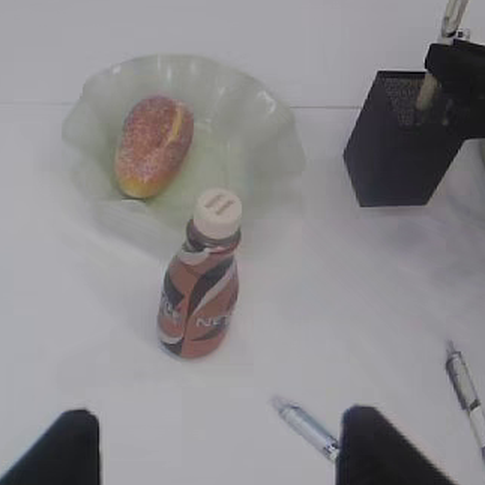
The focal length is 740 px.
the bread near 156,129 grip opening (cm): 5.8
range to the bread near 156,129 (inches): 25.9
